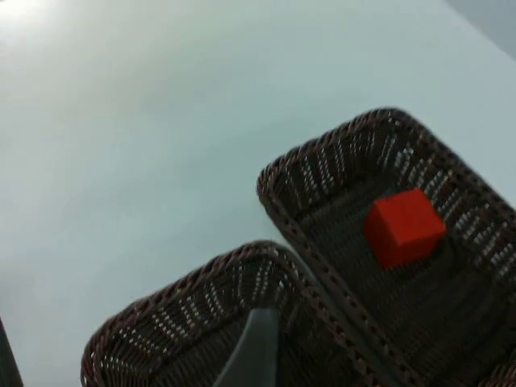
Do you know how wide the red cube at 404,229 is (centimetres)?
The red cube at 404,229: about 7.0 centimetres.
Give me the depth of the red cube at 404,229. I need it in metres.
Roughly 0.442 metres.
